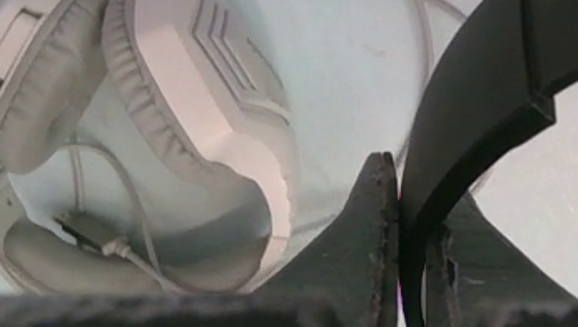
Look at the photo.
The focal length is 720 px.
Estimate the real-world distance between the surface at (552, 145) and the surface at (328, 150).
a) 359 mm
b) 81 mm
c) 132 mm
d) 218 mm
c
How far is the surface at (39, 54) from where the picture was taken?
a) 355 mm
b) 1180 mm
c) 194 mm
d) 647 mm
a
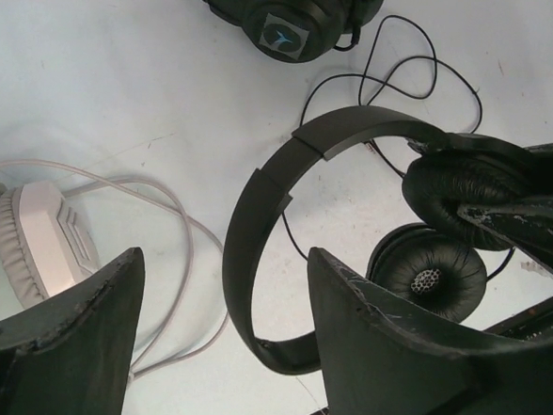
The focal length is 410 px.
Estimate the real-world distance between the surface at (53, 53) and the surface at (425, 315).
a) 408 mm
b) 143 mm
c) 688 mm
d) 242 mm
a
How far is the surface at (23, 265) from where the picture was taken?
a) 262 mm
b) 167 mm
a
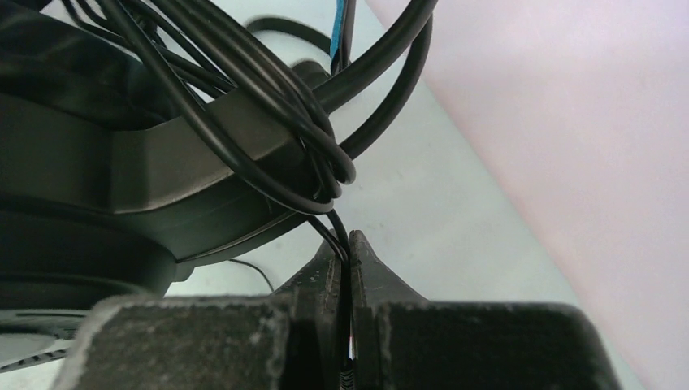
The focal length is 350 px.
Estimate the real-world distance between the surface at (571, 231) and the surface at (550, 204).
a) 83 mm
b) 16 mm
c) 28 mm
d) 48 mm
d
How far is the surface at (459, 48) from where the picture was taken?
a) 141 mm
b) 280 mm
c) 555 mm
c
